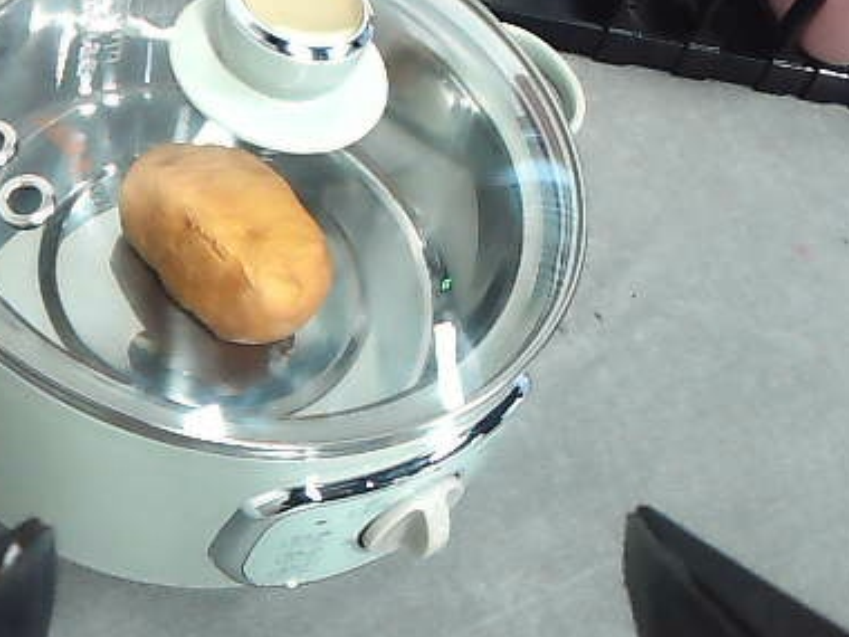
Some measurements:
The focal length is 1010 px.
The width of the potato at (215, 220) is 0.061m.
The longest side of the potato at (215, 220) is approximately 0.091m.
The segment joining the lid at (21, 79) and the potato at (215, 220) has a length of 0.092m.
The depth at the lid at (21, 79) is 0.382m.
